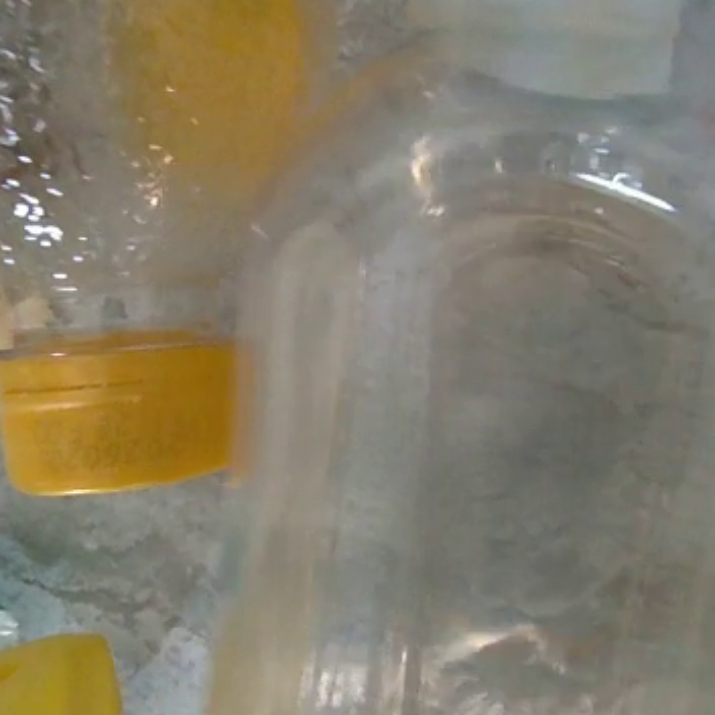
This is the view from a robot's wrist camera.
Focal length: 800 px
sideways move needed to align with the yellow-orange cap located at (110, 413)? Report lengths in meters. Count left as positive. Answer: 0.040
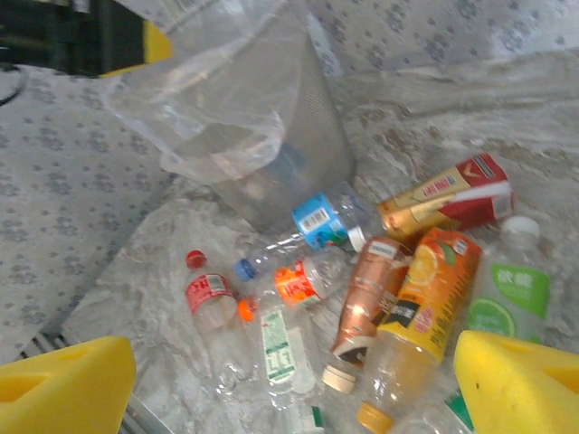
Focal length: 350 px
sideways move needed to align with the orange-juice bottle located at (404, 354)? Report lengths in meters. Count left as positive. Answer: -0.102
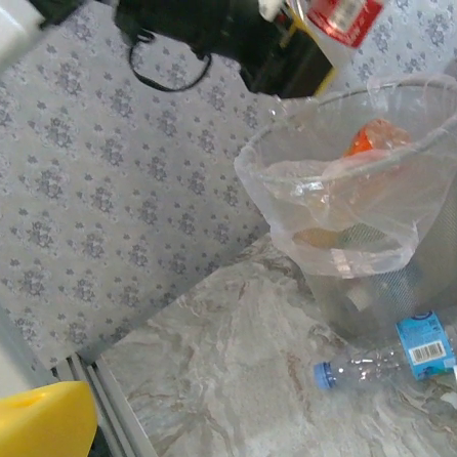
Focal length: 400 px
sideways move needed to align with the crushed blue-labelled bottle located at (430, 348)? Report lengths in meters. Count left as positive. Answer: -0.159
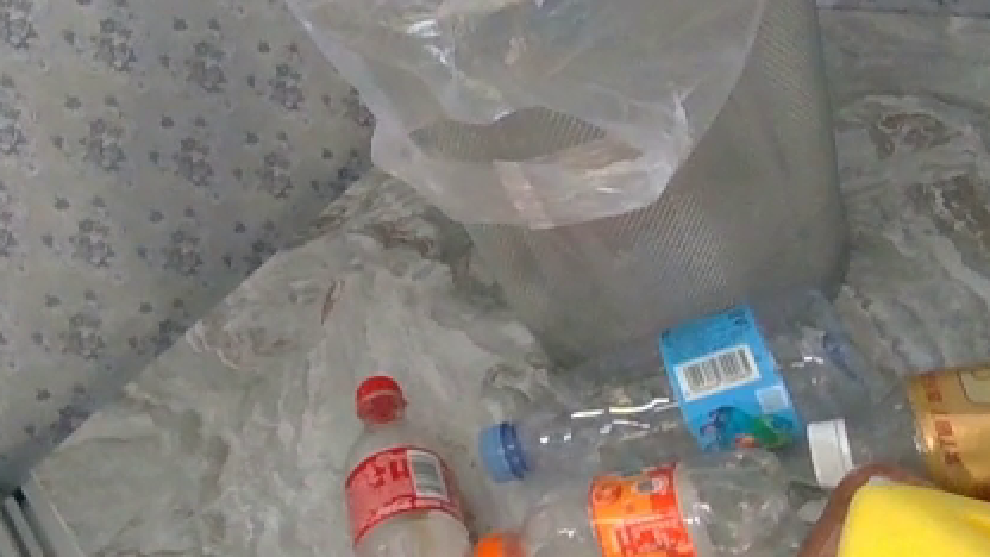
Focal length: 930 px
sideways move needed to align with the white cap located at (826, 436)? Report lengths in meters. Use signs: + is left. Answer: -0.205
